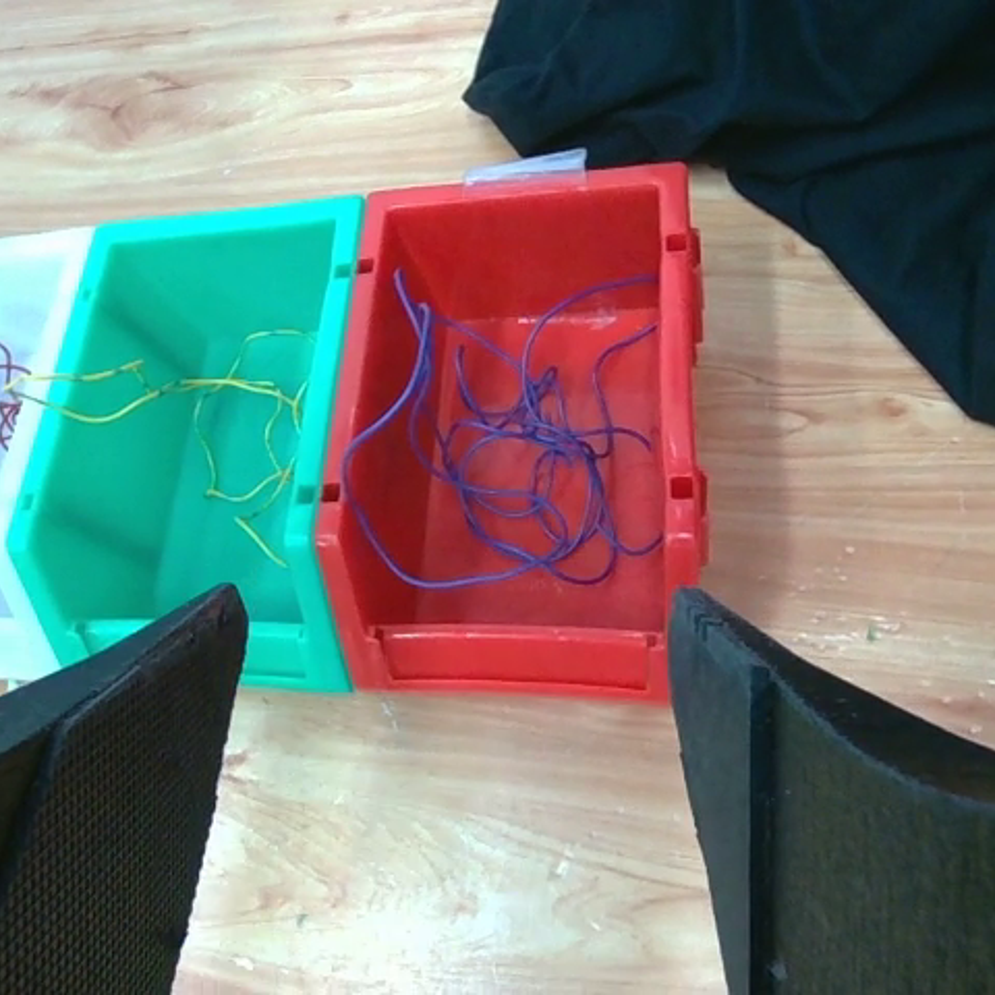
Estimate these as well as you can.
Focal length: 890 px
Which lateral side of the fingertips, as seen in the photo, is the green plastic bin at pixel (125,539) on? Left
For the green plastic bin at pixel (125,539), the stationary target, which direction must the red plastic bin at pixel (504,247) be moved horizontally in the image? Left
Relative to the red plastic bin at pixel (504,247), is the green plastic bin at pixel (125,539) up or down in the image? Down
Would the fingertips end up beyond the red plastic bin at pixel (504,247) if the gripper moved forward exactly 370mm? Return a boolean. True
